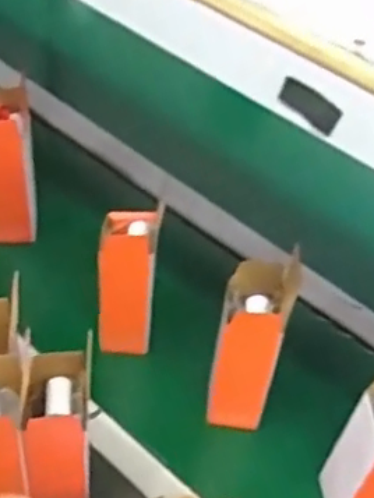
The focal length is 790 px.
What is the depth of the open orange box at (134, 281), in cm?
91.7
